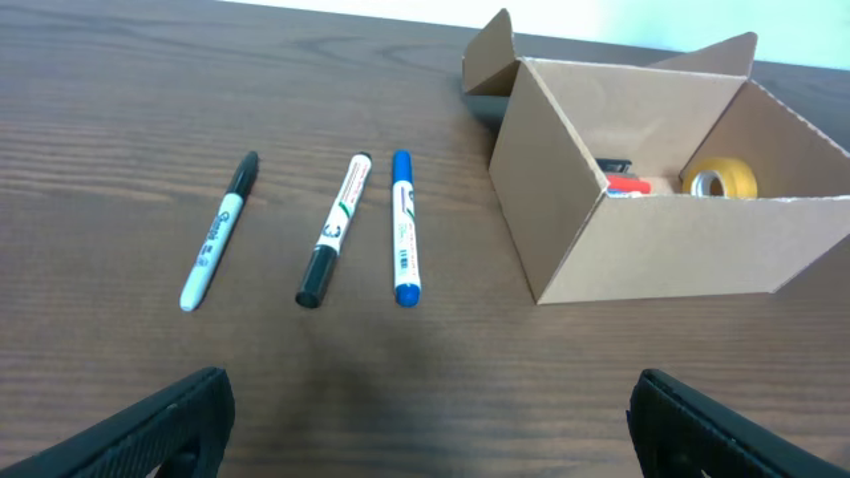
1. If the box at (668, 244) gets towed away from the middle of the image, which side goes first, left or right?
right
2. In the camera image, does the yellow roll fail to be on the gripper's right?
no
